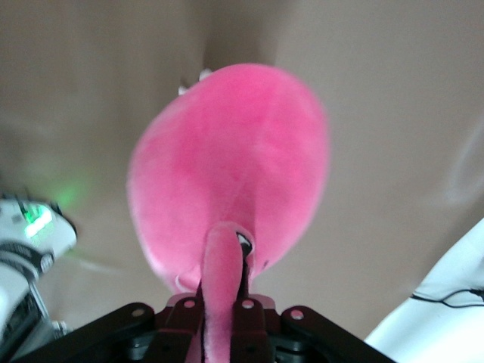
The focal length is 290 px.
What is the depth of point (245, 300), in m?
0.122
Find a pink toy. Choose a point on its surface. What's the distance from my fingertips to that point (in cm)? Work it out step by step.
Where the fingertips would meet: at (225, 295), depth ≈ 16.4 cm
Pink toy: at (231, 160), depth ≈ 16.3 cm
Ahead = object depth − fingertip depth = 16.3 − 16.4 = -0.1 cm
Right of the fingertips ≈ 0.3 cm
Down from the fingertips ≈ -7.6 cm
Straight-line distance = √(ahead² + right² + down²) = √((-0.1)² + 0.3² + (-7.6)²) = 7.6 cm
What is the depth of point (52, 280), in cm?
104.5
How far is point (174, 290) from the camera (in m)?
0.154
